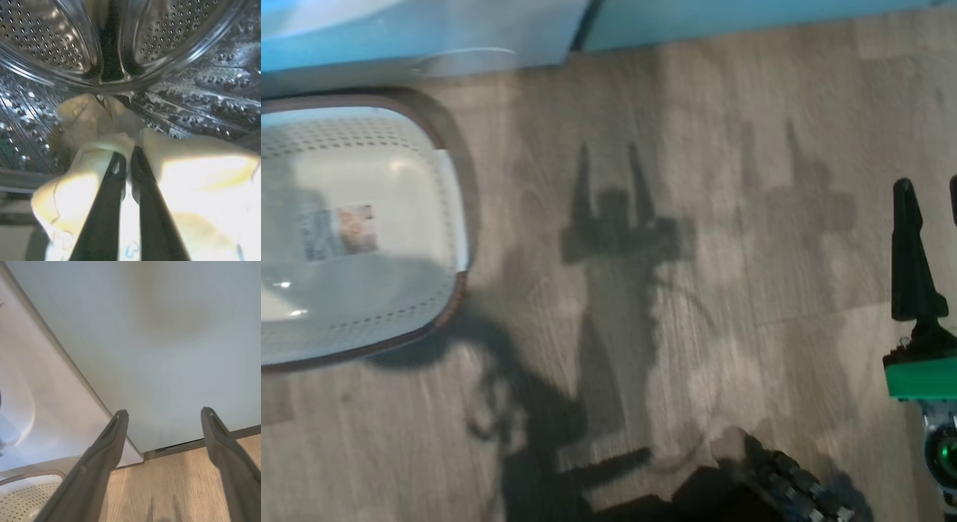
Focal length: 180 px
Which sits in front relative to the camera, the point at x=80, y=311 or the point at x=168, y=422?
The point at x=80, y=311.
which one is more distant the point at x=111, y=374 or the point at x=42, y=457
The point at x=42, y=457.
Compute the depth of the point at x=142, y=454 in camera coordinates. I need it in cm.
About 52.4 cm.
